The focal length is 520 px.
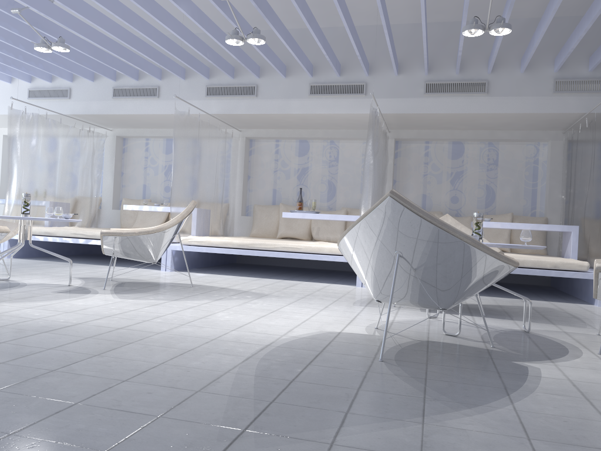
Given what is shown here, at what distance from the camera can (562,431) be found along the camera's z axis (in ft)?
5.08

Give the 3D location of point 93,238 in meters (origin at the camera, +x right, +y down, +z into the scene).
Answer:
(-2.43, 0.15, 6.08)

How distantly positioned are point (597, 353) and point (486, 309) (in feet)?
4.68

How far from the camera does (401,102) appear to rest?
6219 millimetres

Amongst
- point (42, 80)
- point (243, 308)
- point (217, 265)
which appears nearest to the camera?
point (243, 308)

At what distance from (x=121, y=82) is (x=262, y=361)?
239 inches

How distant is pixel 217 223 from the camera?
7.14 meters

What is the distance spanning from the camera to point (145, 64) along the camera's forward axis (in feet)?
21.8

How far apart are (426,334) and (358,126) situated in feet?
15.2

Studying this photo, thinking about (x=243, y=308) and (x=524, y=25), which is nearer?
(x=243, y=308)

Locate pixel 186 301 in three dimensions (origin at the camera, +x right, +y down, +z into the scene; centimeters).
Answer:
(-81, 54, 369)

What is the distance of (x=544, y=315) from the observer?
3969 mm

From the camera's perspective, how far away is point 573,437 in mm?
1508

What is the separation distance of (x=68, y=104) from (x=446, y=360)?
680 cm

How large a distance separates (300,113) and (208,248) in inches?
82.8

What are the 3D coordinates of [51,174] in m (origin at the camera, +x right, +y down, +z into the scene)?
(-3.38, -0.70, 7.09)

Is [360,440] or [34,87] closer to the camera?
[360,440]

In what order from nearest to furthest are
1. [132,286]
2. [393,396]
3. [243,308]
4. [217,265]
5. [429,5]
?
[393,396], [243,308], [132,286], [429,5], [217,265]

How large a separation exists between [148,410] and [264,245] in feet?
13.3

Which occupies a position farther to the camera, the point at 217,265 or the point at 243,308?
the point at 217,265

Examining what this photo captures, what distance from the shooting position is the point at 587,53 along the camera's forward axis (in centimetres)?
572

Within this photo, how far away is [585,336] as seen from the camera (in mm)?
3175

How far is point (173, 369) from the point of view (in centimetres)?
197
